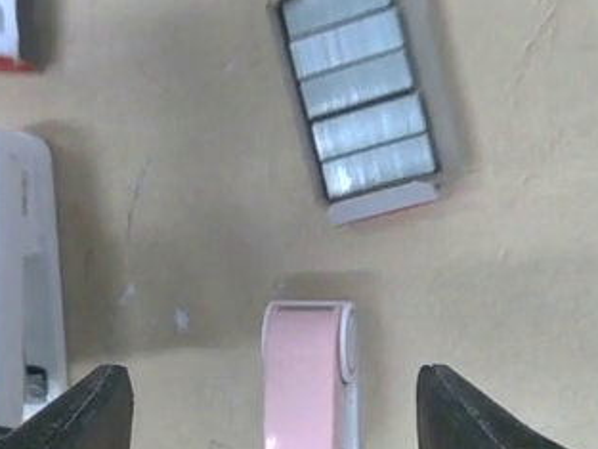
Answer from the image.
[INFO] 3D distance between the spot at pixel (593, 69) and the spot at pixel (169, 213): 145 mm
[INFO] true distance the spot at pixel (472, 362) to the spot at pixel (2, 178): 164 mm
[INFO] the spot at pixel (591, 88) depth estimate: 259 mm
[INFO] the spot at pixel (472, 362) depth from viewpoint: 272 mm
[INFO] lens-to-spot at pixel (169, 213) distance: 291 mm
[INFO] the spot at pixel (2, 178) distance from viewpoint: 267 mm
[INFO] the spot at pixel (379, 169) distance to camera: 269 mm
